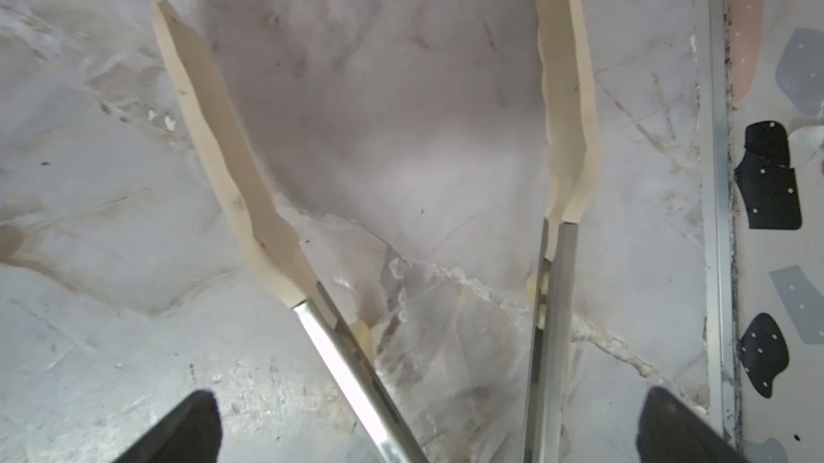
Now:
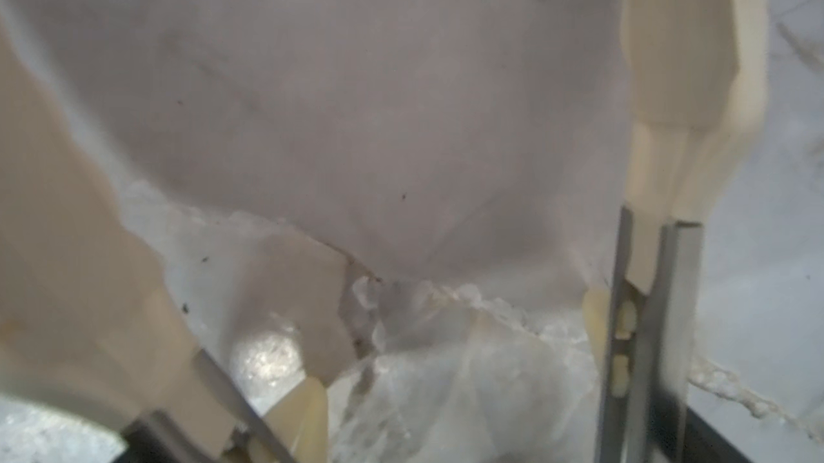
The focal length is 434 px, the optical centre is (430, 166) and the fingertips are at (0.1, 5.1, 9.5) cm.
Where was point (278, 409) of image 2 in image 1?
[352, 326]
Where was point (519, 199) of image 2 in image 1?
[489, 218]
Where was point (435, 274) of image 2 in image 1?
[438, 260]
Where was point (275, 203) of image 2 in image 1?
[351, 210]
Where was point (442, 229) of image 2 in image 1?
[443, 232]
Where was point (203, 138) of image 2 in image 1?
[316, 171]
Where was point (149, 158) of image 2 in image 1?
[285, 181]
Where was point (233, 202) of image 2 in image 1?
[327, 208]
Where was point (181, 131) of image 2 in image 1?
[305, 166]
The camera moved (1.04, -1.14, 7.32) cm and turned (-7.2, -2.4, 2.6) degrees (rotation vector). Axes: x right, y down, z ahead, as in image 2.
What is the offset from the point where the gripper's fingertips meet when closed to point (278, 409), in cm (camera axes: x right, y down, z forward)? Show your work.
In image 1: (352, 326)
Lens distortion: small
Corrected for the turn = (352, 326) rotated by (7.2, 2.4, -2.6) degrees = (379, 269)
Shift in y = 269 - 409 = -140 px
Pixels from centre = 269 - 166 = 103 px
Depth = (focal length * move down - pixels from centre * move ahead) / shift = (434 * (-1.14) - 103 * 7.32) / (-140) = (-494.76 - 753.96) / (-140) = -1248.72 / (-140) = 8.9 cm
Right of the camera ≈ -3.1 cm
Down from the camera ≈ 4.7 cm
From the fingertips = (right, down, depth) - fingertips = (-3.1, 4.7, 8.9) - (0.1, 5.1, 9.5) = (-3.2, -0.4, -0.6) cm
If I closed now, would that point be between the fingertips? maybe
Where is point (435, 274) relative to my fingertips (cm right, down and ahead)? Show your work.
In image 1: (438, 260)
Lens distortion: small
Corrected for the turn = (438, 260) rotated by (7.2, 2.4, -2.6) degrees = (459, 203)
Shift in y = 203 - 274 = -71 px
Pixels from centre = 203 - 166 = 37 px
Depth = (focal length * move down - pixels from centre * move ahead) / shift = (434 * (-1.14) - 37 * 7.32) / (-71) = (-494.76 - 270.84) / (-71) = -765.6 / (-71) = 10.8 cm
Right of the camera ≈ 0.1 cm
Down from the camera ≈ 2.5 cm
From the fingertips = (right, down, depth) - fingertips = (0.1, 2.5, 10.8) - (0.1, 5.1, 9.5) = (0.0, -2.6, 1.3) cm
If I closed now, would that point be between the fingertips? no
